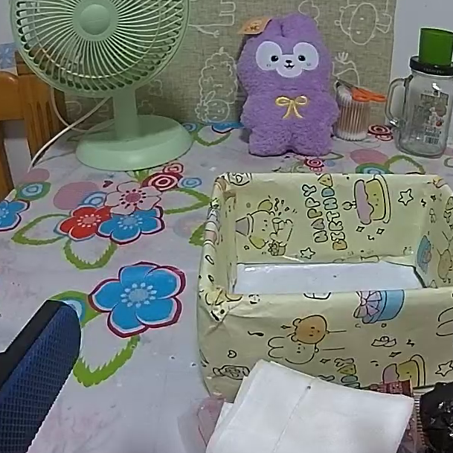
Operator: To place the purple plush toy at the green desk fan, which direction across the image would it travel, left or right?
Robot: left
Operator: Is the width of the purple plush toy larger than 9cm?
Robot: yes
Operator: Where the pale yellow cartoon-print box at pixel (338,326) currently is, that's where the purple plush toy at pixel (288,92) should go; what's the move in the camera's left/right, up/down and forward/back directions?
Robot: 1.0cm right; 19.9cm down; 38.2cm back
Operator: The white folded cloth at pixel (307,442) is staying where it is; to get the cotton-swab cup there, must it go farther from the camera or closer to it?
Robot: closer
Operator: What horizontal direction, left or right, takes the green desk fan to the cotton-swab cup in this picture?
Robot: right
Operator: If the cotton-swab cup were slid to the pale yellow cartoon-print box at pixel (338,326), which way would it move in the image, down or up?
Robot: down
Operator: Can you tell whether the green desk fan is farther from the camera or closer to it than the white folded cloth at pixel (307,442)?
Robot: farther
